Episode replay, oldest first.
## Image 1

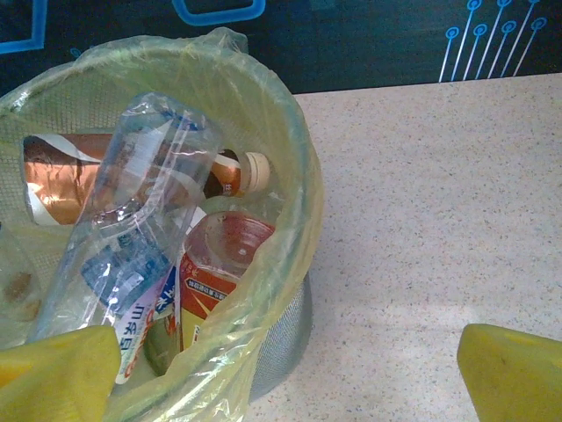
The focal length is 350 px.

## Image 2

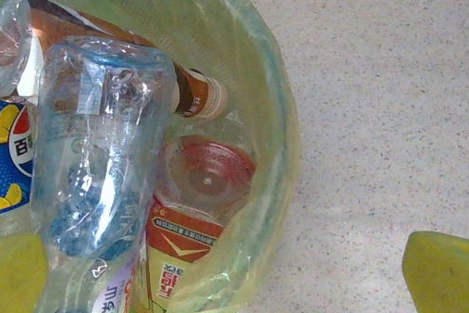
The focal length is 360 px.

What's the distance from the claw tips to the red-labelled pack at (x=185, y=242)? 10.5 cm
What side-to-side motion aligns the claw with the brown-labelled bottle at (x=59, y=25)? Left by 7.7 cm
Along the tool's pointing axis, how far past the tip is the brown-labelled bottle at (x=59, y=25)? 10.4 cm
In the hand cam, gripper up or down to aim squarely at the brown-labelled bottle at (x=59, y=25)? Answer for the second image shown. Up
